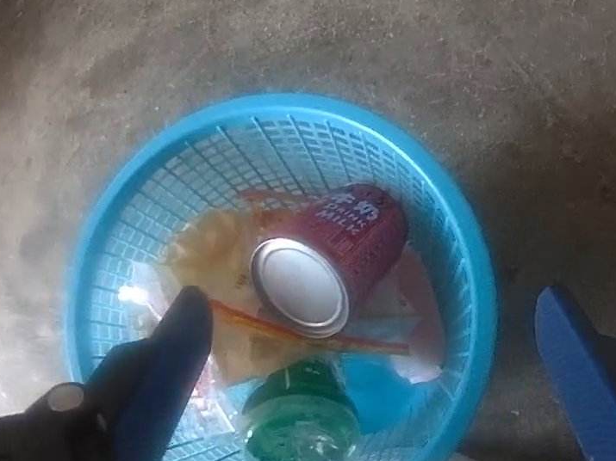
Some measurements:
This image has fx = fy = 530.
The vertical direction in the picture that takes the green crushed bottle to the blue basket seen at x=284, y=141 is up.
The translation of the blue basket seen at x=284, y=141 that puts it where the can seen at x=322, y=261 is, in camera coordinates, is 1.2 in to the right, 2.4 in down and 2.5 in back.
